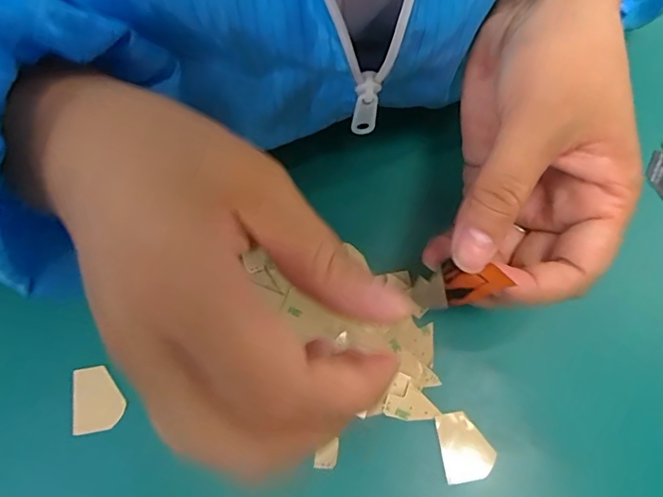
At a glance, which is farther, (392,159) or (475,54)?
(392,159)

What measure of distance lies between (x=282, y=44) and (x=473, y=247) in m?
0.101

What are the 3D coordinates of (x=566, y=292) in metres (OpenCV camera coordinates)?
(0.087, 0.016, 0.185)

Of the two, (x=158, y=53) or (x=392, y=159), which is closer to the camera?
(x=158, y=53)

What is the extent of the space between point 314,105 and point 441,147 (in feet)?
0.284

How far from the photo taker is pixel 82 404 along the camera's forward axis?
0.244m

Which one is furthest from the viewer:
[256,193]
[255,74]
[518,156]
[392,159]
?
[392,159]

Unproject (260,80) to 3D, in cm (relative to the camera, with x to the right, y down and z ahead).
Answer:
(-3.0, -7.1, 21.8)

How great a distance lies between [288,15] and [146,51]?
52 mm

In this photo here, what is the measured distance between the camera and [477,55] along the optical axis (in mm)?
218

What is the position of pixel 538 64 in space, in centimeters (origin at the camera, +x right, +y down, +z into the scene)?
(7.4, -6.6, 17.9)

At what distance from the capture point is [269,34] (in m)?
0.184

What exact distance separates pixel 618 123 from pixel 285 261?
134mm

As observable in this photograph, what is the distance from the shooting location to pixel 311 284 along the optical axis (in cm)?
15.2

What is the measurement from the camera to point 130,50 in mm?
180

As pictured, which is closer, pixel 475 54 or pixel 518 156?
pixel 518 156

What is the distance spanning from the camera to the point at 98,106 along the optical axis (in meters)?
0.167

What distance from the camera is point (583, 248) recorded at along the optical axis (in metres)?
0.189

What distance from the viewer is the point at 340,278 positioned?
152 mm

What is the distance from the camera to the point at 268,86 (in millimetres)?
221

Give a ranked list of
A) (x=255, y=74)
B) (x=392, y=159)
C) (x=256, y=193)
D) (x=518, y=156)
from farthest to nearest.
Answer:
(x=392, y=159)
(x=255, y=74)
(x=518, y=156)
(x=256, y=193)
